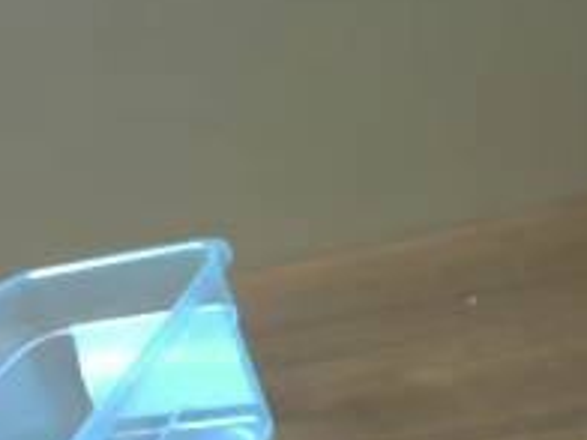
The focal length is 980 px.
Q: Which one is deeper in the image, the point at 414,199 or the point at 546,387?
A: The point at 414,199, it's more distant.
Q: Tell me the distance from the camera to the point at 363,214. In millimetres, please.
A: Its depth is about 649 millimeters.
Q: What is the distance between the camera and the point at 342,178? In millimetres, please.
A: Somewhere near 640 millimeters.
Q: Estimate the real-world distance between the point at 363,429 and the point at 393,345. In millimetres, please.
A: I get 72 millimeters.
